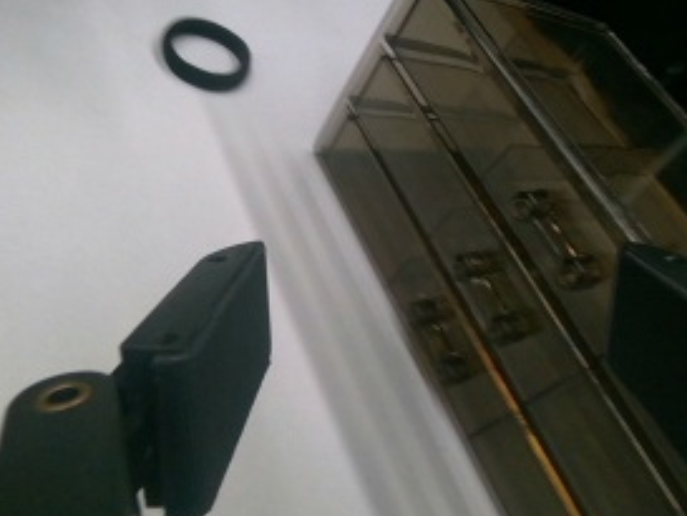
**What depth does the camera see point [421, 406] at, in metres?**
About 0.213 metres.

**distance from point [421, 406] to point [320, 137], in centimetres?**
Estimated: 13.4 centimetres.

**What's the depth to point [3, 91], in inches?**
I'd estimate 8.5 inches.

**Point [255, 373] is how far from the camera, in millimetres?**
The camera is 93 millimetres from point [255, 373].

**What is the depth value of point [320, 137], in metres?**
0.265 metres, roughly.

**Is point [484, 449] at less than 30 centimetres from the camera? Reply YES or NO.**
YES.

